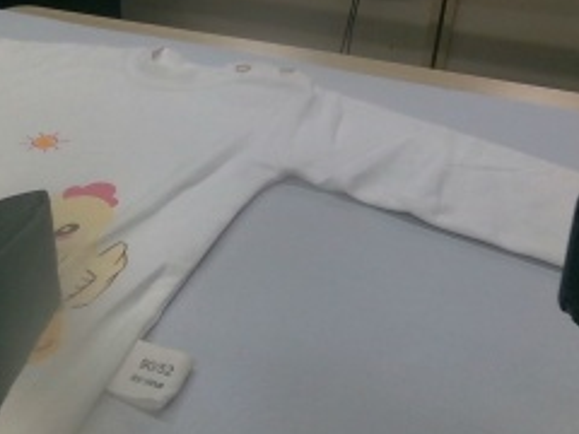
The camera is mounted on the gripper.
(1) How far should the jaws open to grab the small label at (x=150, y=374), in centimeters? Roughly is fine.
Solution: Roughly 2cm
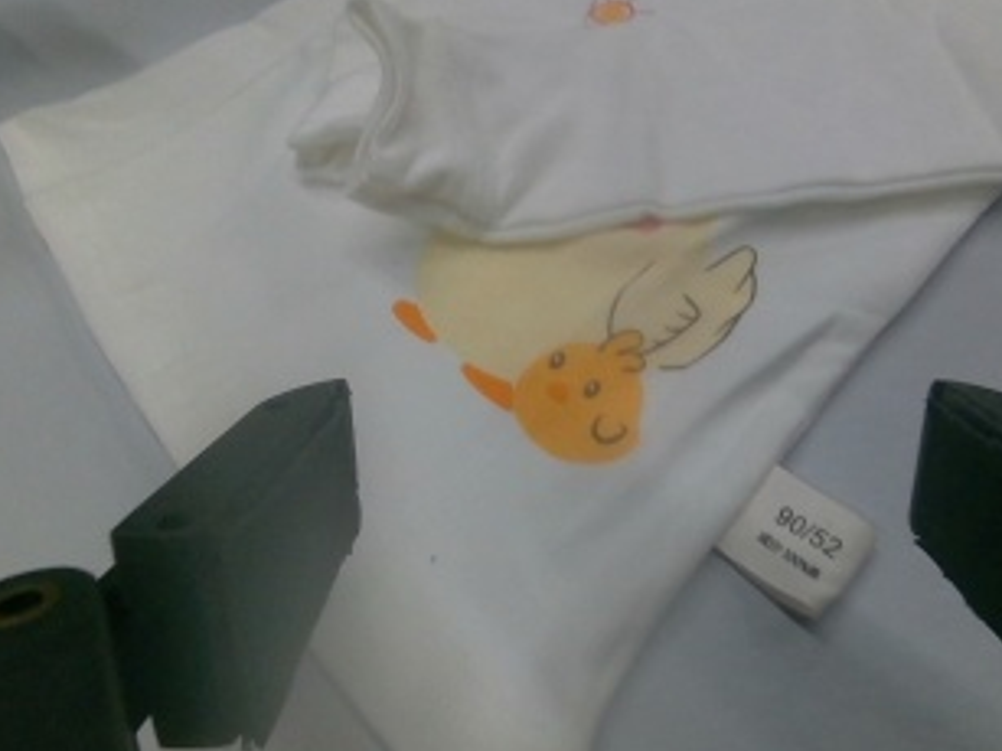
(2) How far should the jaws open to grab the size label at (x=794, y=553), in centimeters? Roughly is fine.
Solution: Roughly 2cm
